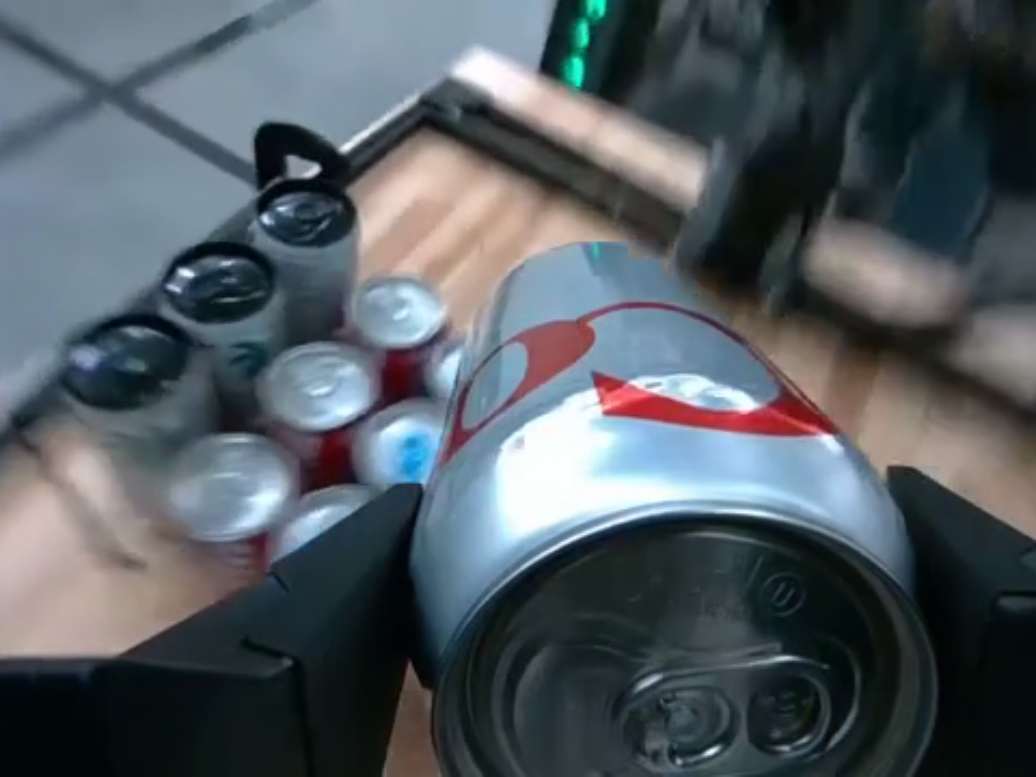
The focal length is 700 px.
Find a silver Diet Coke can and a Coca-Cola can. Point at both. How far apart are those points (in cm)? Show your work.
Silver Diet Coke can: at (219, 283), depth ≈ 34.9 cm
Coca-Cola can: at (316, 387), depth ≈ 36.3 cm
Gap across the image ≈ 6.8 cm
Depth gap = 36.3 - 34.9 = 1.4 cm
Straight-line distance = sqrt(gap across the image^2 + depth gap^2) = sqrt(6.8^2 + 1.4^2) = 6.9 cm
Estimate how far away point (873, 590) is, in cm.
6.9
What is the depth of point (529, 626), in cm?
7.0
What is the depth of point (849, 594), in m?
0.070
